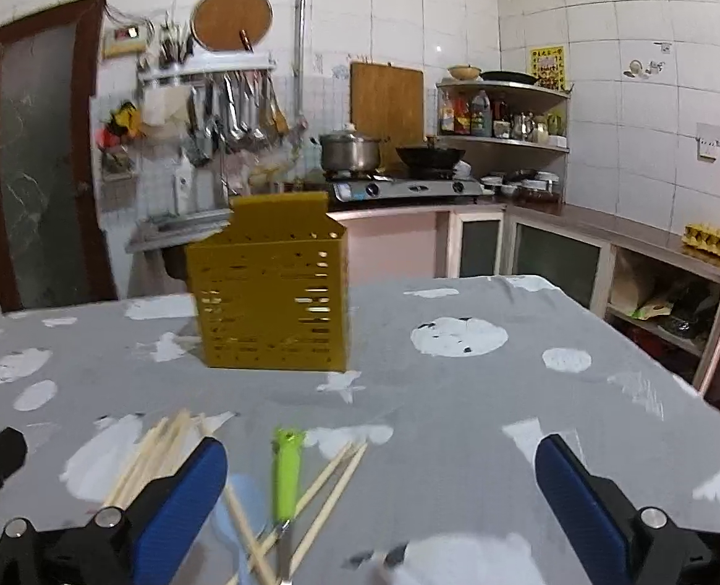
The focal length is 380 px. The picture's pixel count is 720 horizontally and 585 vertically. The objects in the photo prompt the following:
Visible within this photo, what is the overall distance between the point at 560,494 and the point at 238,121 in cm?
166.5

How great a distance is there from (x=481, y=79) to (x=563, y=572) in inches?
85.04

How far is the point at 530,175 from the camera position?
1955mm

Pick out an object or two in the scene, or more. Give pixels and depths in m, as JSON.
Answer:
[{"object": "gold perforated utensil holder", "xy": [272, 305], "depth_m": 0.349}, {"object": "grey cloth", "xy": [501, 415], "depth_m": 0.290}, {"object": "grey spoon", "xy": [238, 546], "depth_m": 0.180}, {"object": "green handle", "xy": [287, 477], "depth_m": 0.222}]

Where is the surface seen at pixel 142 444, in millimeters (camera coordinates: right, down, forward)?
(-181, 120, 257)

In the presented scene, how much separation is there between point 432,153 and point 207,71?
3.354 ft

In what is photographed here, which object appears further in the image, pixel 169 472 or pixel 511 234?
pixel 511 234

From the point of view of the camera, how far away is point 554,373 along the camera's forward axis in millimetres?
341

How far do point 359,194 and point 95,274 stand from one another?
1.21 m

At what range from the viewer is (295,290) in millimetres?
343

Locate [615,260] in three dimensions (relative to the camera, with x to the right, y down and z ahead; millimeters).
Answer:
(937, -141, 1175)

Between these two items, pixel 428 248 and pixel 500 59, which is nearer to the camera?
pixel 428 248

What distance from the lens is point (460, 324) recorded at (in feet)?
1.47

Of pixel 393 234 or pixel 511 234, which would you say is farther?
pixel 511 234

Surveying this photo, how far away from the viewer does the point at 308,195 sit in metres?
0.39

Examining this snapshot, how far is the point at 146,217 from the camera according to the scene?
57.33 inches

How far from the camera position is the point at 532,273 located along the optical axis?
155.4 cm

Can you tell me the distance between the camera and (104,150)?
4.043ft
